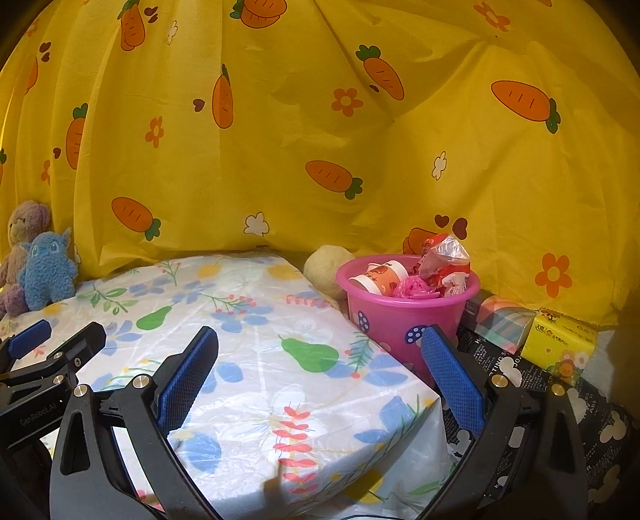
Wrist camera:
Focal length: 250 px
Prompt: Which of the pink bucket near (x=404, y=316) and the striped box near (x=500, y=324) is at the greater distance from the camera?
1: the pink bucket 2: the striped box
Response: 2

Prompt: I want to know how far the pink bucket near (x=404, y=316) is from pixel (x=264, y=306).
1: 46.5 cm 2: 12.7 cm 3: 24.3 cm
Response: 3

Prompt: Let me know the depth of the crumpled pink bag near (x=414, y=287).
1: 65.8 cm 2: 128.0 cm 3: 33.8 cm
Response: 3

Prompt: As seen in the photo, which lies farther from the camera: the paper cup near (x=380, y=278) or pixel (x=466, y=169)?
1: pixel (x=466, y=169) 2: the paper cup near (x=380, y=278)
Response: 1

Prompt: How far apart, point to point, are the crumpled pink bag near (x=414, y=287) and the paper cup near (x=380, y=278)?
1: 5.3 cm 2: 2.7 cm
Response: 1

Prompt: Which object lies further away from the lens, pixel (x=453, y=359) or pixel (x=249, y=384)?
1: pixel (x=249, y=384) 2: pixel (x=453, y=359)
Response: 1

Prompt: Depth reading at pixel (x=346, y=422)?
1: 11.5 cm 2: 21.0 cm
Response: 2

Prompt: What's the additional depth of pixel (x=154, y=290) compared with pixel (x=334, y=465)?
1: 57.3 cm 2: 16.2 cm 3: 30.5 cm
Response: 3

